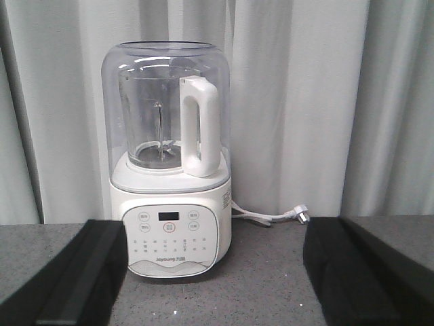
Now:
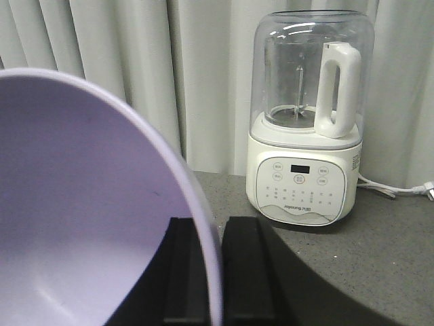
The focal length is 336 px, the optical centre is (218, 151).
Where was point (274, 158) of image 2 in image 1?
[138, 207]
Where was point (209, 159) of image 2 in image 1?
[71, 207]
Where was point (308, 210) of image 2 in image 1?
[183, 259]
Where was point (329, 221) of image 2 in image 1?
[206, 268]
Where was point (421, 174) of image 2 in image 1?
[291, 198]
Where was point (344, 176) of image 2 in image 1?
[215, 218]
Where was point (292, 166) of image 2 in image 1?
[160, 213]
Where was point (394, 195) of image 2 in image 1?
[269, 223]
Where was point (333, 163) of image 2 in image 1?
[202, 205]
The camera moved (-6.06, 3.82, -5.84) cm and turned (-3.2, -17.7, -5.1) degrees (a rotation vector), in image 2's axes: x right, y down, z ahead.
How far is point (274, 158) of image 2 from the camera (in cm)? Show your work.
Match in image 1: (138, 207)
Lens distortion: small
Corrected for the turn = (138, 207) rotated by (3.2, 17.7, 5.1) degrees = (240, 184)
Parallax in x = 240 − 274 = -34 px
Pixels from centre = 240 − 218 = 22 px
Depth = (focal length × move right − pixels from centre × move ahead) ÷ parallax = (336 × (-6.06) − 22 × (-5.84)) ÷ (-34) = (-2036.16 − (-128.48)) ÷ (-34) = -1907.68 ÷ (-34) = 56.1 cm
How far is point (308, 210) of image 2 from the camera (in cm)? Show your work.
Match in image 1: (183, 259)
Lens distortion: small
Corrected for the turn = (183, 259) rotated by (3.2, 17.7, 5.1) degrees = (279, 241)
Parallax in y = 241 − 210 = 31 px
Pixels from centre = 241 − 151 = 90 px
Depth = (focal length × move down − pixels from centre × move ahead) ÷ parallax = (336 × 3.82 − 90 × (-5.84)) ÷ 31 = (1283.52 − (-525.6)) ÷ 31 = 1809.12 ÷ 31 = 58.4 cm
